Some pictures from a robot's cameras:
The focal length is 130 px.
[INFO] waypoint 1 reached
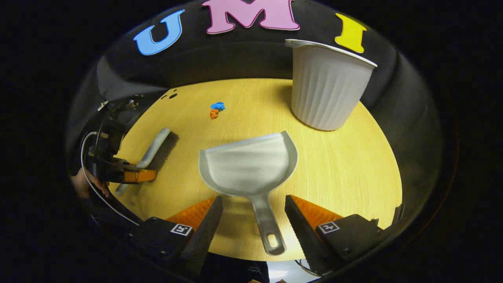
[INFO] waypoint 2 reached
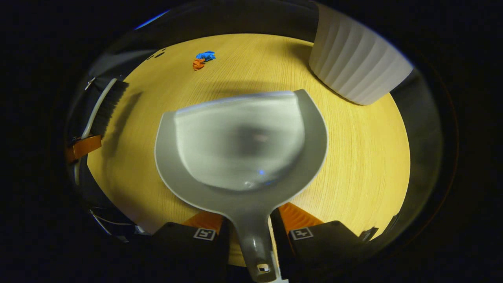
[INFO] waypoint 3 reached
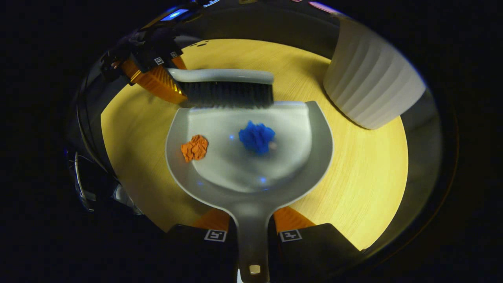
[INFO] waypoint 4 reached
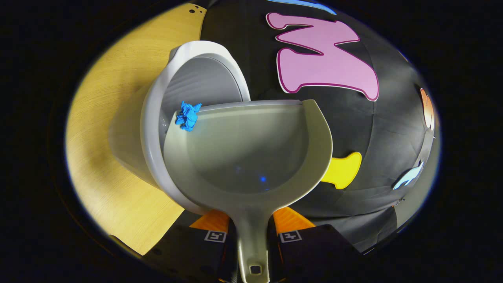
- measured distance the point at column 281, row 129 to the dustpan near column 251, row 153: 5.3 cm
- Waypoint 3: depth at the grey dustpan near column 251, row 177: 14.5 cm
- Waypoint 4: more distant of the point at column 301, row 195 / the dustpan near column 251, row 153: The dustpan near column 251, row 153
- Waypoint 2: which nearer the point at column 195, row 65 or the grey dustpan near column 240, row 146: The grey dustpan near column 240, row 146
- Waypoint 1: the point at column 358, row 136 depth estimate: 27.0 cm
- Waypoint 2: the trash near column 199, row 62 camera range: 18.9 cm
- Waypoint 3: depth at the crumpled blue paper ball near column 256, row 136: 15.5 cm
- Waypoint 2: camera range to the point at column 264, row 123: 15.2 cm
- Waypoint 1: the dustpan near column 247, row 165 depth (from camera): 24.8 cm
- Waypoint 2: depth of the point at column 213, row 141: 14.9 cm
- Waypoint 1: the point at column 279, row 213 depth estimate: 18.5 cm
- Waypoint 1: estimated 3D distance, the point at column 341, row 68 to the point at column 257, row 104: 28.6 cm
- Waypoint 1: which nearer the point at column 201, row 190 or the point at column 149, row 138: The point at column 201, row 190
